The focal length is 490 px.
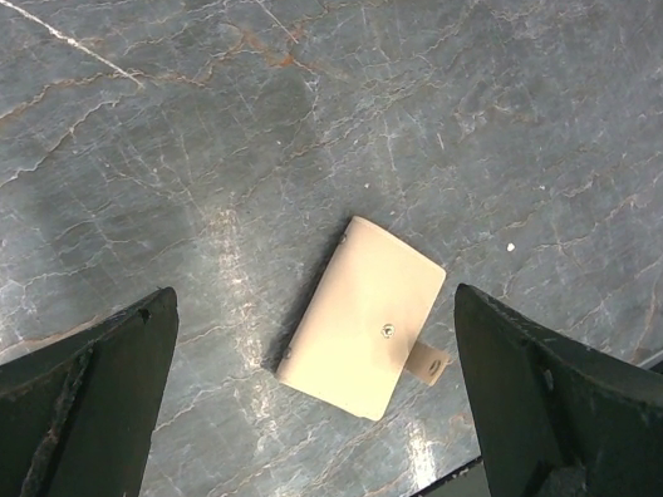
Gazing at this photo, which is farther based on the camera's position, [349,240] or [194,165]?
[349,240]

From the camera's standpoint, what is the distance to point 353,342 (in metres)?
0.290

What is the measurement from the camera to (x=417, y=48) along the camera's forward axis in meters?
0.313

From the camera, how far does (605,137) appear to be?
41.7 centimetres

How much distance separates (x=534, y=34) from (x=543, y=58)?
0.063 ft

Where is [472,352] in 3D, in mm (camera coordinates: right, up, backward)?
(38, -28, -135)

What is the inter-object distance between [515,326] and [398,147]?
218mm

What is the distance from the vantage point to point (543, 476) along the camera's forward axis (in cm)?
9.4

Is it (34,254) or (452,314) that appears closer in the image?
(34,254)

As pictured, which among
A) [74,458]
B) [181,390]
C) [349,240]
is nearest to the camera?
[74,458]

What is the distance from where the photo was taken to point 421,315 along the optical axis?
1.031 feet

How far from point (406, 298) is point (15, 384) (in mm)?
248

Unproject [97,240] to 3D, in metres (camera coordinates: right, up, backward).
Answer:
(-0.112, 0.004, -0.233)

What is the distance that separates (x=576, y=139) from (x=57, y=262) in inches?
15.04

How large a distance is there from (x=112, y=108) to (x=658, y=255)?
1.603 feet

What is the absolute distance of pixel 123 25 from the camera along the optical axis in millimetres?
229

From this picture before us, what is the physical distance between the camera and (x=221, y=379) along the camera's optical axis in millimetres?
271

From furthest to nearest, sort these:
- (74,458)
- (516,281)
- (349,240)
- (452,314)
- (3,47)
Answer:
(516,281) → (452,314) → (349,240) → (3,47) → (74,458)

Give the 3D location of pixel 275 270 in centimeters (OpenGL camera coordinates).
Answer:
(-3.2, -1.2, -28.0)

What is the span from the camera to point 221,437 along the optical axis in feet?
0.899

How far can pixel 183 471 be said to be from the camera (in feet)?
0.870

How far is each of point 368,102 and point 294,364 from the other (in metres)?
0.162

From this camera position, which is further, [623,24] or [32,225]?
[623,24]
